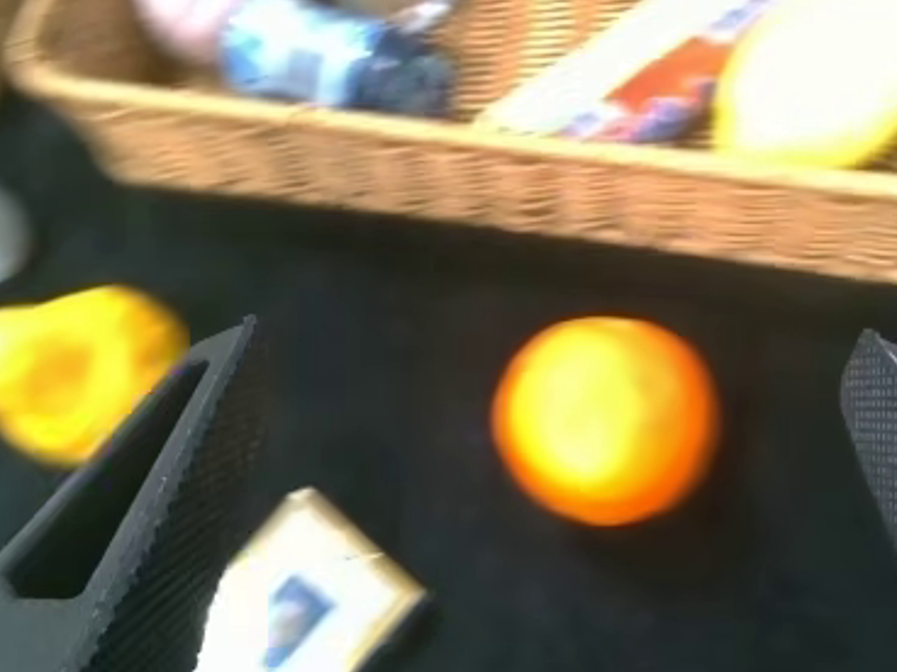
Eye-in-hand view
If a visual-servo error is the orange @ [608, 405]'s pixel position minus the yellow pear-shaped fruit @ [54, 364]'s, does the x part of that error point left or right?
right
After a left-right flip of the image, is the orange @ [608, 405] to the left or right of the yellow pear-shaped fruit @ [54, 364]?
left
